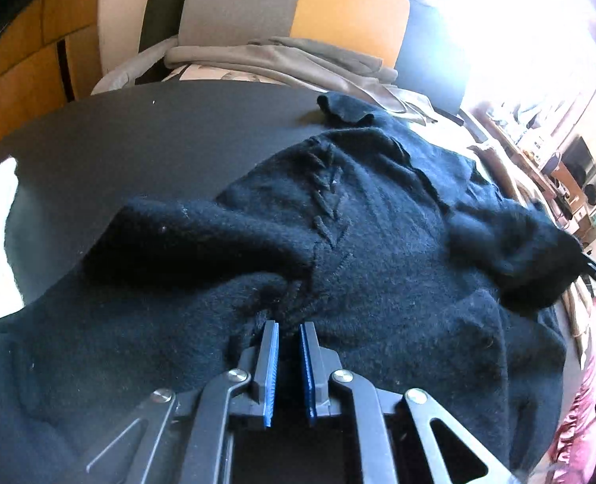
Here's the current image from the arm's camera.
Quick one: pixel (249, 340) or pixel (263, 191), which is farther out from the camera?
(A) pixel (263, 191)
(B) pixel (249, 340)
(A) pixel (263, 191)
Say how much deeper pixel (170, 188) sits than pixel (172, 296).
(A) 52 millimetres
(B) 28 millimetres
(A) 52 millimetres
Estimate the camera's range to pixel (354, 184).
(A) 184 millimetres
(B) 84 millimetres
(C) 399 millimetres
(A) 184 millimetres
Check whether the distance from the camera to pixel (275, 313) exceeds 200 millimetres.
(A) Yes
(B) No
(B) No
Please tell me the depth of pixel (376, 337) as seen from the camera.
(A) 122 millimetres
(B) 55 millimetres
(C) 25 millimetres
(D) 268 millimetres
(A) 122 millimetres
If you stretched a string from pixel (376, 337) straight to pixel (275, 313), how long would it be?
(A) 58 millimetres
(B) 113 millimetres
(C) 221 millimetres
(D) 29 millimetres
(A) 58 millimetres
